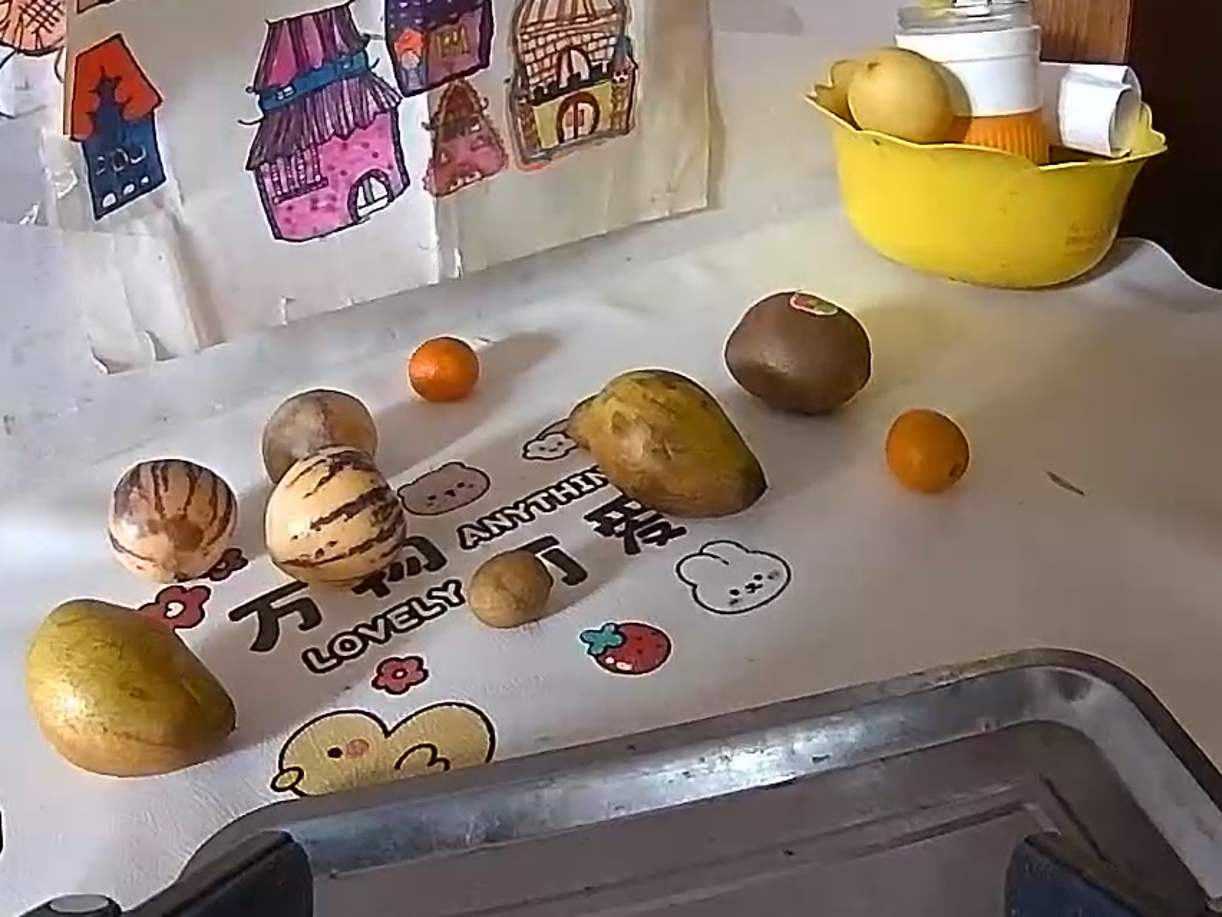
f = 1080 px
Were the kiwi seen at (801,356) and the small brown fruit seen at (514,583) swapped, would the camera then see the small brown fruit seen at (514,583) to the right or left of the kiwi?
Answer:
right
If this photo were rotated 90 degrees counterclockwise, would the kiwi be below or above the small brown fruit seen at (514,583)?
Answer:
above
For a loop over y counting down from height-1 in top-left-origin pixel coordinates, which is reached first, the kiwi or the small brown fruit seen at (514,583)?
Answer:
the small brown fruit
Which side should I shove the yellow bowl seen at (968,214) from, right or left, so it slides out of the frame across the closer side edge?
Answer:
left
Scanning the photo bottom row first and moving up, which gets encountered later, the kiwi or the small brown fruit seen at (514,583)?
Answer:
the kiwi
